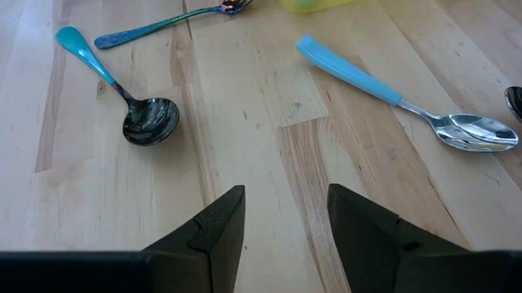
- the teal-handled spoon seen at x=102, y=43 lateral side vs the fingertips: Left
- the light-blue stick-like handle seen at x=316, y=53 forward offset from fingertips along the tool axis: 11.9 cm
- claw alignment to the blue-handled spoon seen at x=152, y=115: Left 8.8 cm, then up 1.5 cm
